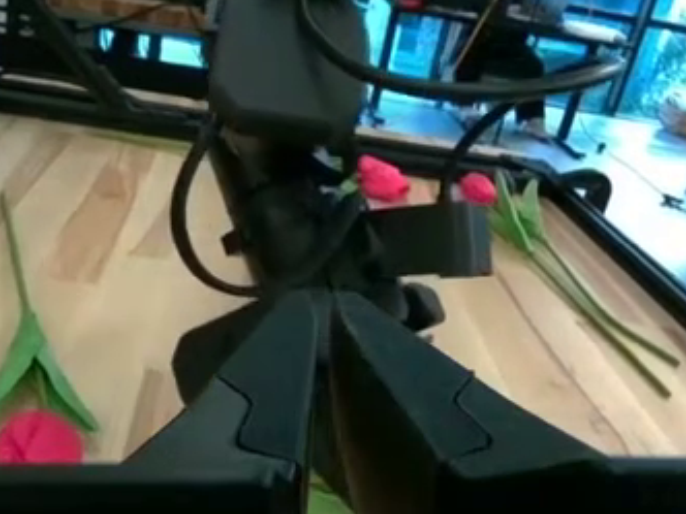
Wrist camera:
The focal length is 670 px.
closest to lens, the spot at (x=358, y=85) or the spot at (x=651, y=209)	the spot at (x=358, y=85)
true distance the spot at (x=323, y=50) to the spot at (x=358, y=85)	0.018 meters
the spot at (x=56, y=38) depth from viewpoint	0.660 meters
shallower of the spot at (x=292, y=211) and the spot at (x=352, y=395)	the spot at (x=352, y=395)
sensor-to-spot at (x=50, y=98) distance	0.712 meters
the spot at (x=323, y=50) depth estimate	0.239 meters
